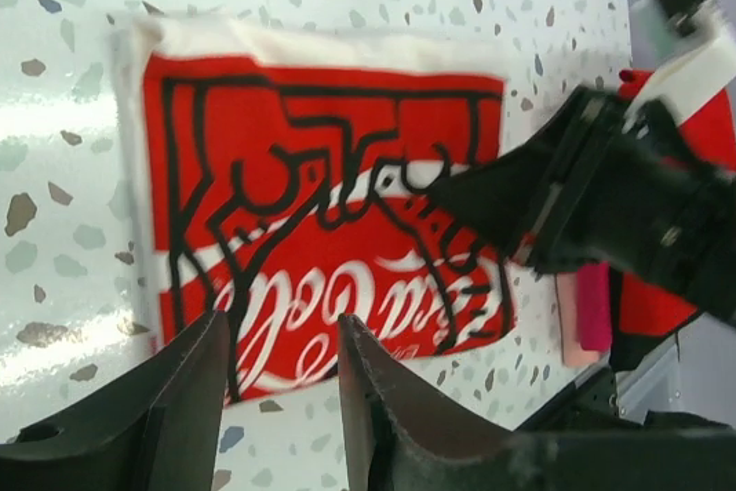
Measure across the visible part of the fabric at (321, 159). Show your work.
Physical size ≈ 21.3 cm
Edge pixels: (317, 34), (330, 376)
Apparent size = √((330 - 317)² + (376 - 34)²) = 342 px
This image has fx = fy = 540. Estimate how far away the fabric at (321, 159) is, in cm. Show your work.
Distance = focal length · physical size / apparent size = 540 · 21.3 / 342 = 33.6 cm
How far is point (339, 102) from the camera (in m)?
0.32
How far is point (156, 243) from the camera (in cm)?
28.0
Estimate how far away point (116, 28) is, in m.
0.27
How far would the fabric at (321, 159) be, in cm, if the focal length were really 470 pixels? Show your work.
Distance = focal length · physical size / apparent size = 470 · 21.3 / 342 = 29.3 cm
